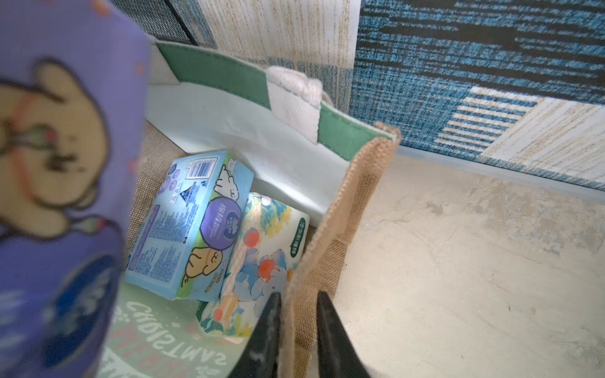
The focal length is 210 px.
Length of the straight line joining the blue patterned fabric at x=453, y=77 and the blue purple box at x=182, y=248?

My estimate is 34 centimeters.

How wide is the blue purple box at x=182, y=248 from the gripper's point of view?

Around 10 centimeters, I'd say.

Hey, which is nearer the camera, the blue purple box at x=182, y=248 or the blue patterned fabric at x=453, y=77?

The blue purple box is closer.

